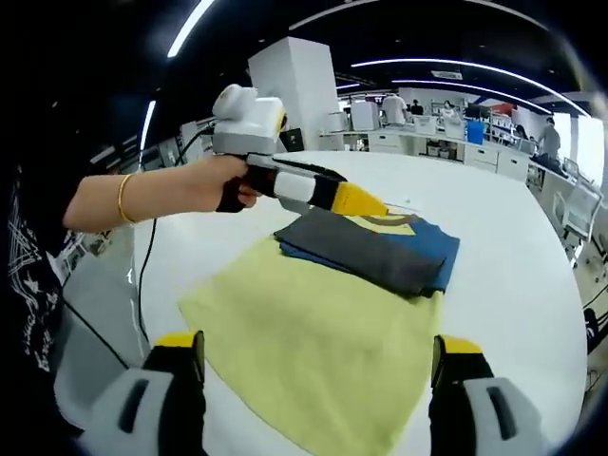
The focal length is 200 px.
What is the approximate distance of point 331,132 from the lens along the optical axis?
2466mm

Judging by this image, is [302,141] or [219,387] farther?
[302,141]

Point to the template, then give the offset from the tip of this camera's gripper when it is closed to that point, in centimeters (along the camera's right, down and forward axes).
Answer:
(313, 342), offset (-1.2, 6.1, 8.6)

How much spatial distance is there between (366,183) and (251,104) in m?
0.512

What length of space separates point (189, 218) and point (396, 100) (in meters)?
4.616

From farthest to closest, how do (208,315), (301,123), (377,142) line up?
(301,123) > (377,142) > (208,315)

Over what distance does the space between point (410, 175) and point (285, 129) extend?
2.579 meters

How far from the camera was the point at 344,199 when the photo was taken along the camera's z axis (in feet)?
0.609

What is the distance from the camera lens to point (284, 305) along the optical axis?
0.879 feet

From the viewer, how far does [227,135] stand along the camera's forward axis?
6.27 inches

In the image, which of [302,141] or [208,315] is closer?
[208,315]

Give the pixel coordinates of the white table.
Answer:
(512, 313)

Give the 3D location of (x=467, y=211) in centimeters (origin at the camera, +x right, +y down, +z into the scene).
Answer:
(38.2, -7.9, 38.9)

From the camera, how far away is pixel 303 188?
175 millimetres

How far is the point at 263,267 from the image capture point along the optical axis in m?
0.344

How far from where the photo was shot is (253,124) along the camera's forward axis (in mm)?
161

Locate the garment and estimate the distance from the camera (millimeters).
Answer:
(374, 246), 337 millimeters

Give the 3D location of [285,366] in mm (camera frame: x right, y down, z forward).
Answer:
(-33, 138, 192)

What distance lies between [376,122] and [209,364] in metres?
2.780

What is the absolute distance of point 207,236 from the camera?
48.9 cm
